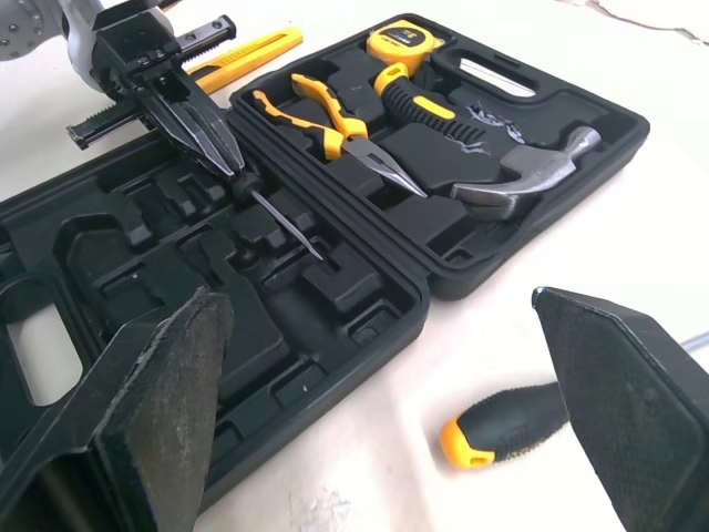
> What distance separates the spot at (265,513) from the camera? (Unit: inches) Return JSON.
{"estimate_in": 7.2}
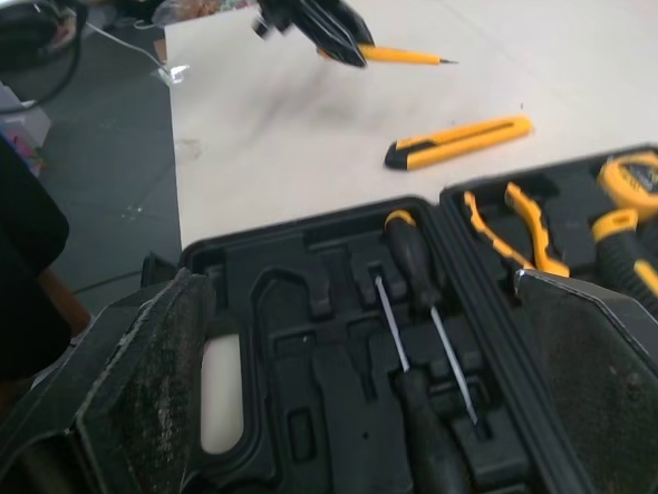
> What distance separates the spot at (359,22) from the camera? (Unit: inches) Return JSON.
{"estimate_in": 15.1}
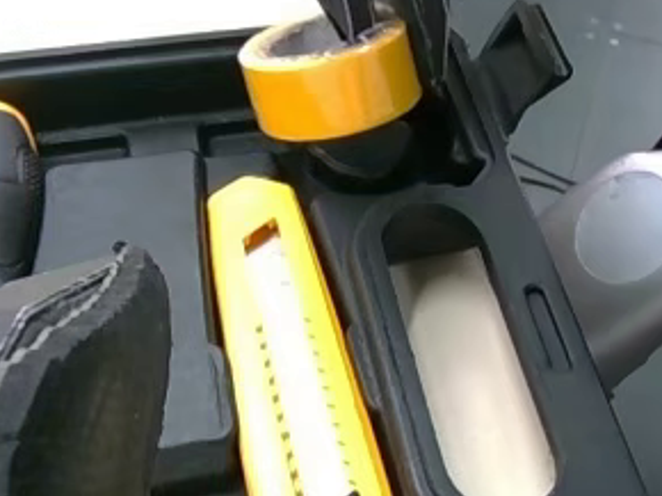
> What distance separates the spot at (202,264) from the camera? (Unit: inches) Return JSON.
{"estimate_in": 9.5}
